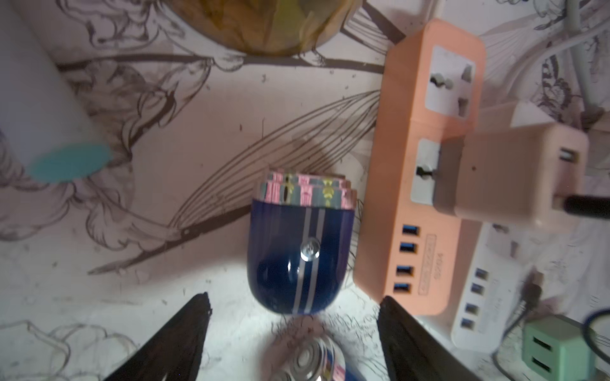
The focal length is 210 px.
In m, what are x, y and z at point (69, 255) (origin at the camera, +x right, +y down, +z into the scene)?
(-0.111, 0.032, 0.105)

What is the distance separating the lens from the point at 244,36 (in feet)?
0.37

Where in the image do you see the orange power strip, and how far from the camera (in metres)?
(412, 197), 0.121 metres

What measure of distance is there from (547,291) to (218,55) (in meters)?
0.34

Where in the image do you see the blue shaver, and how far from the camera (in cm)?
(300, 250), 10.3 cm

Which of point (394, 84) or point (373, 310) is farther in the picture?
point (373, 310)

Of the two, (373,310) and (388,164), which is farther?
(373,310)

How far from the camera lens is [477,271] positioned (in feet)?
0.47

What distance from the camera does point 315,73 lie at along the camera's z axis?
13.3 centimetres

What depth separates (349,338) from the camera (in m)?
0.15

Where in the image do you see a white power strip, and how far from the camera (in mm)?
(479, 297), 140 mm

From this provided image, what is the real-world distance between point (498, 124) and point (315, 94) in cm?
12.7

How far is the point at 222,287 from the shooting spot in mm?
126

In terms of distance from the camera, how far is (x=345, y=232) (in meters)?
0.11

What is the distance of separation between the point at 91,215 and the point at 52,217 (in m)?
0.01

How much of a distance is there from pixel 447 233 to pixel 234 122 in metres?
0.14

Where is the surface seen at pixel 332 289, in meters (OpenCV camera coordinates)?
(0.020, 0.051, 0.112)

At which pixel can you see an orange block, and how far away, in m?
(397,171), 0.122 m

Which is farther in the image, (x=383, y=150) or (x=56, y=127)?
(x=383, y=150)

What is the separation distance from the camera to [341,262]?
112 mm

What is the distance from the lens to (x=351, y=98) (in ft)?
0.46
